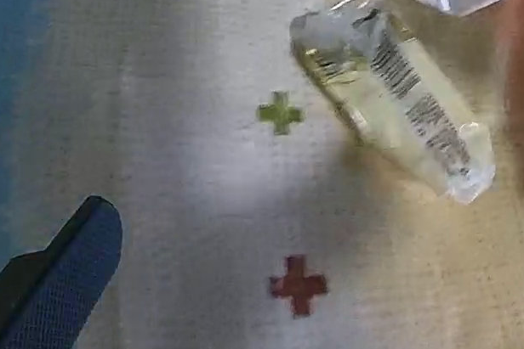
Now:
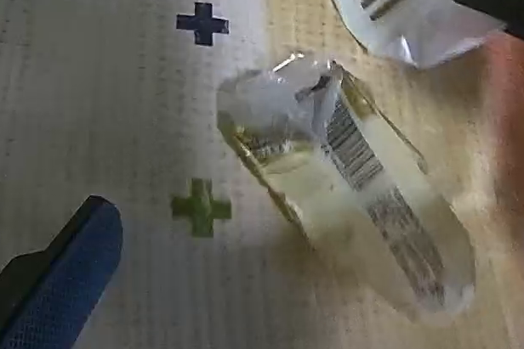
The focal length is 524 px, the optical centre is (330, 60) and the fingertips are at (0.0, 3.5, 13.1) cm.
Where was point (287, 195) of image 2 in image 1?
[346, 102]
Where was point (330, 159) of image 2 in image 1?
[378, 74]
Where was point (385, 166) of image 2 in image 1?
[421, 77]
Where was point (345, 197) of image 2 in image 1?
[390, 103]
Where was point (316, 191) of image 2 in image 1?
[368, 99]
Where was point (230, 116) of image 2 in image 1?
[301, 43]
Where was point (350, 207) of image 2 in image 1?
[394, 111]
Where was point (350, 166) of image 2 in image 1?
[394, 79]
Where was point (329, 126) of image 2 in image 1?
[377, 48]
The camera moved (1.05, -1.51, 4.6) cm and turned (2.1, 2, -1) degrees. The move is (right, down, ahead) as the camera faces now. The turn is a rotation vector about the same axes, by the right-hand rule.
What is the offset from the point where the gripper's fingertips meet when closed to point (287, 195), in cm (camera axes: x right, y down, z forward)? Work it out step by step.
Match in image 1: (346, 102)
Lens distortion: small
Without the rotation = (346, 102) rotated by (-2.1, -2, 1) degrees = (327, 121)
Disparity in y = 121 - 195 = -74 px
Pixels from centre = 121 - 60 = 61 px
Depth = (focal length * move down - pixels from centre * move ahead) / disparity = (524 * (-1.51) - 61 * 4.6) / (-74) = (-791.24 - 280.6) / (-74) = -1071.84 / (-74) = 14.5 cm
Right of the camera = (x - centre x) * depth / focal length = (287 - 330) * 14.5 / 524 = -1.2 cm
Down from the camera = (y - centre y) * depth / focal length = (195 - 60) * 14.5 / 524 = 3.7 cm
From the fingertips = (right, down, depth) - fingertips = (-1.2, 3.7, 14.5) - (0.0, 3.5, 13.1) = (-1.2, 0.2, 1.4) cm
Between the fingers? maybe
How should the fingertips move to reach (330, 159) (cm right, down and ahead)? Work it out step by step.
Match in image 1: (378, 74)
Lens distortion: small
Without the rotation = (378, 74) rotated by (-2.1, -2, 1) degrees = (359, 94)
Disparity in y = 94 - 159 = -65 px
Pixels from centre = 94 - 60 = 34 px
Depth = (focal length * move down - pixels from centre * move ahead) / disparity = (524 * (-1.51) - 34 * 4.6) / (-65) = (-791.24 - 156.4) / (-65) = -947.64 / (-65) = 14.6 cm
Right of the camera = (x - centre x) * depth / focal length = (330 - 330) * 14.6 / 524 = 0.0 cm
Down from the camera = (y - centre y) * depth / focal length = (159 - 60) * 14.6 / 524 = 2.8 cm
From the fingertips = (right, down, depth) - fingertips = (0.0, 2.8, 14.6) - (0.0, 3.5, 13.1) = (0.0, -0.7, 1.5) cm
Between the fingers? no
